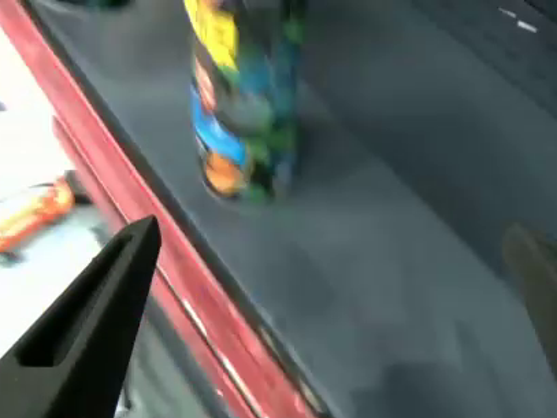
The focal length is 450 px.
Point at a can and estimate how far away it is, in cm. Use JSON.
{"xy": [245, 32], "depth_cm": 19.0}
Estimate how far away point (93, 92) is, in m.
0.328
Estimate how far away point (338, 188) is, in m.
0.315
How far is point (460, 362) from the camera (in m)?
0.264
